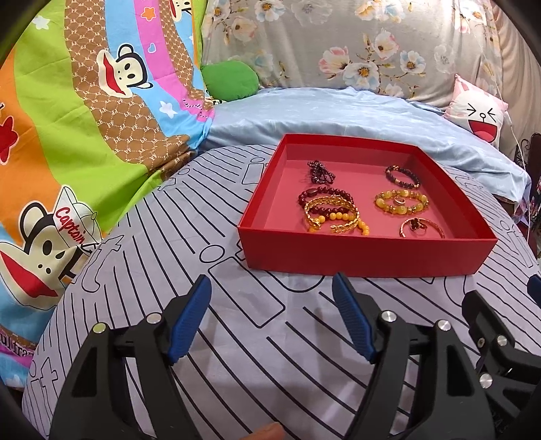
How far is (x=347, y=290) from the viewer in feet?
0.30

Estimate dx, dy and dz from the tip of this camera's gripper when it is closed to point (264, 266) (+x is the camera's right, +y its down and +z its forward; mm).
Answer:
(-5, 4, 42)

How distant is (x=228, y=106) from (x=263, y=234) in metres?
0.79

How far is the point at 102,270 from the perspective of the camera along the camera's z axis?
0.18 meters

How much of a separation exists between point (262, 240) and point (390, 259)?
3.99 inches

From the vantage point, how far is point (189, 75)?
1.925 feet

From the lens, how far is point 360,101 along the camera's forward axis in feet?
2.60

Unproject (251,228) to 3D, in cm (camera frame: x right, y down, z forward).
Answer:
(-1.3, 0.6, 14.8)

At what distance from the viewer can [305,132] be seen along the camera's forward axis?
0.46m

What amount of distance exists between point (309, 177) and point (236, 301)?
210 mm

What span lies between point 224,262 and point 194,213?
0.323ft

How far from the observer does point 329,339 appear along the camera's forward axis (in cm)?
12.5

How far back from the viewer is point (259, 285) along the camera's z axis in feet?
0.55

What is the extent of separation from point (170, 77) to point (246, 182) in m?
0.54

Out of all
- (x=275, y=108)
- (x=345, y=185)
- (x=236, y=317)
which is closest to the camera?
(x=236, y=317)

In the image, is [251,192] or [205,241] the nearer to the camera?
[205,241]

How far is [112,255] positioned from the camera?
0.659ft

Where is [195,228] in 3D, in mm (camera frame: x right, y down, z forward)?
(-87, 10, 232)

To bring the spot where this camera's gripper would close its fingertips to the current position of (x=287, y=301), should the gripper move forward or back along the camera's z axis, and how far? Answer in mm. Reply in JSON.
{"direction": "forward", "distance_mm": 24}

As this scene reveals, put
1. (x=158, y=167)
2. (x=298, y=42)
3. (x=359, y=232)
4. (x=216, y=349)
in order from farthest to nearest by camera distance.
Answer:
1. (x=298, y=42)
2. (x=158, y=167)
3. (x=359, y=232)
4. (x=216, y=349)

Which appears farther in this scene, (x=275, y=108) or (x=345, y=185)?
(x=275, y=108)

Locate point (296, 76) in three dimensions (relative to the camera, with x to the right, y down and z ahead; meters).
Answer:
(0.151, -0.836, 0.995)

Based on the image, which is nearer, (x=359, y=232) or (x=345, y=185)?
(x=359, y=232)

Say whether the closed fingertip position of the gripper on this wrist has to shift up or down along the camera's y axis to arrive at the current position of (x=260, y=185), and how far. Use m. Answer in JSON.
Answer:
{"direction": "up", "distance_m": 0.068}

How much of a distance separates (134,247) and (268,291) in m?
0.17

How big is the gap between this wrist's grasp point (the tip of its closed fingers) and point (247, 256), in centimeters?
4.3

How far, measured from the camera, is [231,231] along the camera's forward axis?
0.22 metres
